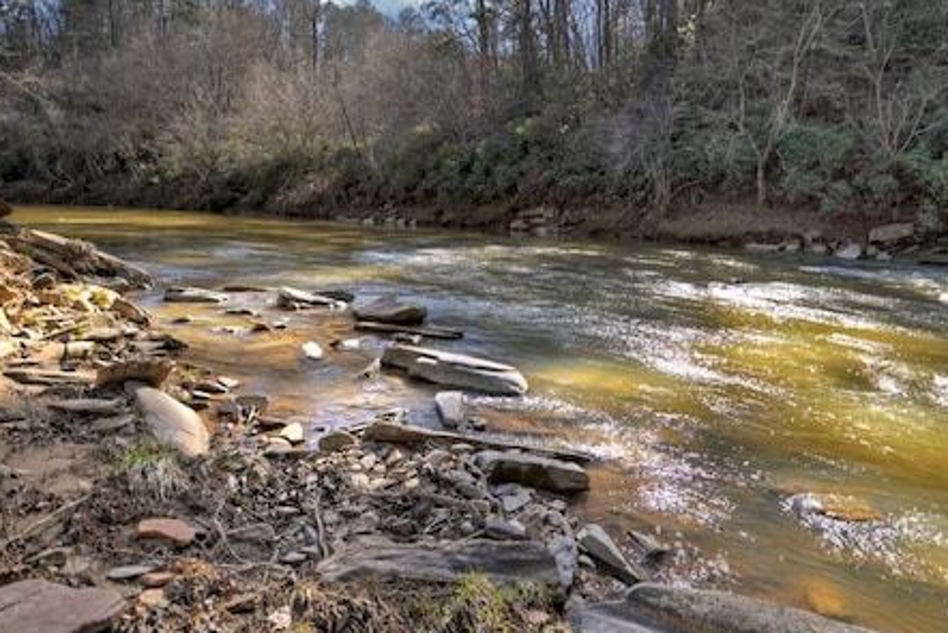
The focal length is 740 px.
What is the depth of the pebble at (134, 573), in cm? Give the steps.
Endpoints: (106, 577), (156, 567)
True span: about 18.6 cm
Span in the image = sqrt((156 - 106)^2 + (577 - 567)^2) = 51 px
Depth = focal length * true span / span in the image = 740 * 18.6 / 51 = 269.9 cm
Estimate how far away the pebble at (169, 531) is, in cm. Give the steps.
Endpoints: (136, 525), (196, 537)
True span: about 24.8 cm
Span in the image = sqrt((196 - 136)^2 + (537 - 525)^2) = 61 px
Depth = focal length * true span / span in the image = 740 * 24.8 / 61 = 300.9 cm
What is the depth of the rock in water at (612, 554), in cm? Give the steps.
Endpoints: (581, 527), (634, 584)
True span: about 34.5 cm
Span in the image = sqrt((634 - 581)^2 + (584 - 527)^2) = 78 px
Depth = focal length * true span / span in the image = 740 * 34.5 / 78 = 327.3 cm
